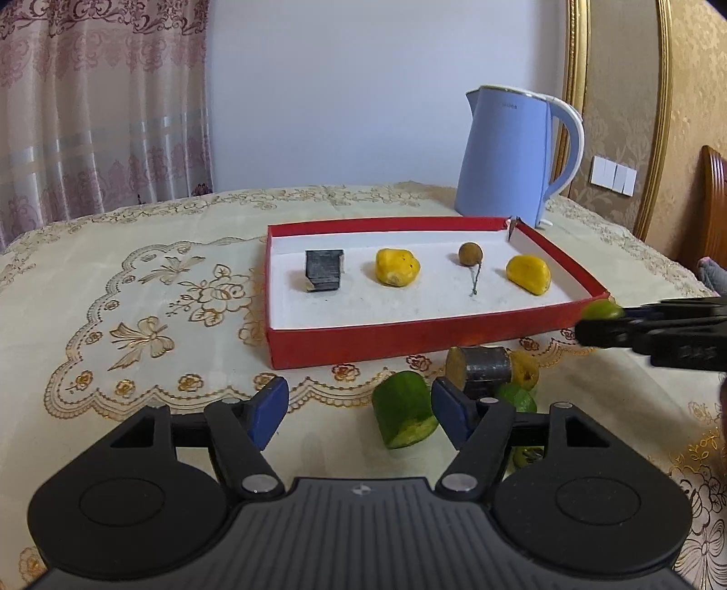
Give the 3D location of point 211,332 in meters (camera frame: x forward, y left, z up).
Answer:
(0.248, 0.117, -0.024)

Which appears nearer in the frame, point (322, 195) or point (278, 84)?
point (322, 195)

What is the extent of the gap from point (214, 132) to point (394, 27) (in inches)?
30.26

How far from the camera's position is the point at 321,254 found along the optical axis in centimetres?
29.3

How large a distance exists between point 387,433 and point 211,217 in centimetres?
43.0

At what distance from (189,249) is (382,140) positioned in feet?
2.860

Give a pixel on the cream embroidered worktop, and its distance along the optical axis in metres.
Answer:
(136, 291), 0.291 metres

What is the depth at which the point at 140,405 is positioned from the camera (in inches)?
7.07

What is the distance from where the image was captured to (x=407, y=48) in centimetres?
85.1

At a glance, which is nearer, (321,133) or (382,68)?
(382,68)

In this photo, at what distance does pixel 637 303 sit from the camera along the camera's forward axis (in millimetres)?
331

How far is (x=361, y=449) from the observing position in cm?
17.6

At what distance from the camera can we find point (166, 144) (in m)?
0.966

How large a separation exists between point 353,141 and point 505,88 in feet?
2.439

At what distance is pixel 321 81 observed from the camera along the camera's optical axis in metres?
0.968

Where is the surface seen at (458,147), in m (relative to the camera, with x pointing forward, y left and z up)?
(1.002, -0.321, 0.506)

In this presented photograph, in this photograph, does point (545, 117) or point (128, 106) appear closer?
point (545, 117)

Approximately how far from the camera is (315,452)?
172mm

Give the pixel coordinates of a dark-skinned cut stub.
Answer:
(482,370)
